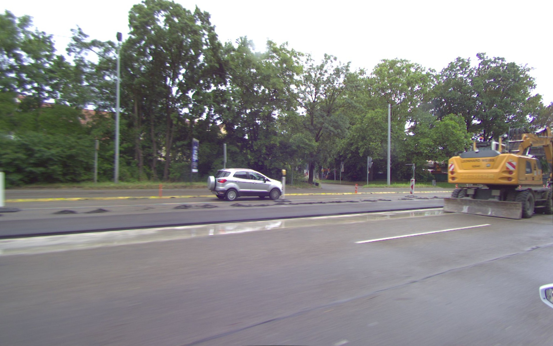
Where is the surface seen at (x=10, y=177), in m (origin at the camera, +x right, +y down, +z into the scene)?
(-16.52, 0.12, 17.49)

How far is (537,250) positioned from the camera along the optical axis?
5844 mm

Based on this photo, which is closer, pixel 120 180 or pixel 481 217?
pixel 481 217

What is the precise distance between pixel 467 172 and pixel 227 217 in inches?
392

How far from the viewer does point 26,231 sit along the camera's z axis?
645 centimetres

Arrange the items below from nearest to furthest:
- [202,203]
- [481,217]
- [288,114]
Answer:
[481,217] → [202,203] → [288,114]

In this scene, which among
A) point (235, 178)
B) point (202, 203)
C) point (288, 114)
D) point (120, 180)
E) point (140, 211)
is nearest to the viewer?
point (140, 211)

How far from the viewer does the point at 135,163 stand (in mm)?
25444

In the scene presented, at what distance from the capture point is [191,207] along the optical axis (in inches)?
425

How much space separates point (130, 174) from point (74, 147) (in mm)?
4353

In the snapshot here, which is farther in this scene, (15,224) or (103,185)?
(103,185)

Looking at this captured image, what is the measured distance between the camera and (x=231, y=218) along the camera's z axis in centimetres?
905

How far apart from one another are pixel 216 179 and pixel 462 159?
436 inches

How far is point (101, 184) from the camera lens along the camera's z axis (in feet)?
62.5

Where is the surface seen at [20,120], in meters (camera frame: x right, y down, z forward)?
(-19.19, -3.91, 21.09)

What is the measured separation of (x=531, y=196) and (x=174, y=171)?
23022mm

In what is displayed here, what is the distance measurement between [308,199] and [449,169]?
21.6ft

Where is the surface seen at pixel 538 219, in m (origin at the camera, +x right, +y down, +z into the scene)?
(9.28, 1.53, 10.14)

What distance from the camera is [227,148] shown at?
2778 centimetres

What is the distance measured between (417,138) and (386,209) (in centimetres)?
3698

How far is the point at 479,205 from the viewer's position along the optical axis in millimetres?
11647

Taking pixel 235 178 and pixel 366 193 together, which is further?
pixel 366 193

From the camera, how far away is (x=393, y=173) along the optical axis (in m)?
54.8
